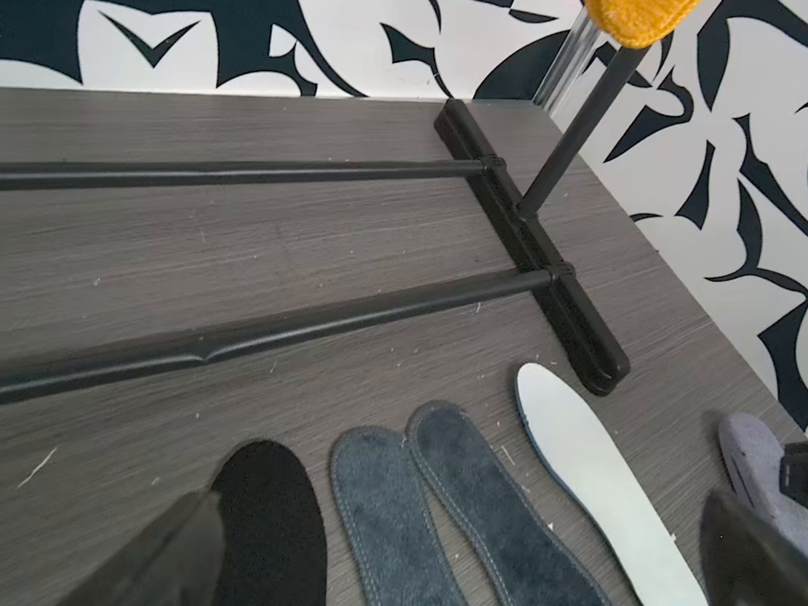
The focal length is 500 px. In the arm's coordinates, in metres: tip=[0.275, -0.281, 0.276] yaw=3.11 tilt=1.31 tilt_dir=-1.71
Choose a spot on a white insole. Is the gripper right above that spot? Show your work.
White insole: pixel (574, 446)
Where the gripper would land: below the picture
Gap right in the picture ≈ 0.218 m
Gap up in the picture ≈ 0.164 m
Picture right, in the arm's axes = (cos(yaw), sin(yaw)) = (cos(3.11), sin(3.11)) = (-1.000, 0.032)
Picture up, in the arm's axes = (-sin(yaw), cos(yaw)) = (-0.032, -1.000)
Move = gap right * picture right + gap up * picture up = 0.218 * (-1.000, 0.032) + 0.164 * (-0.032, -1.000) = (-0.223, -0.157) m
Goal = tip + move = (0.275, -0.281) + (-0.223, -0.157) = (0.052, -0.438) m
Length of the move = sqrt((-0.223)^2 + (-0.157)^2) = 0.273 m
Lined up (within 0.02 m)? 0.273 >= 0.02, so no
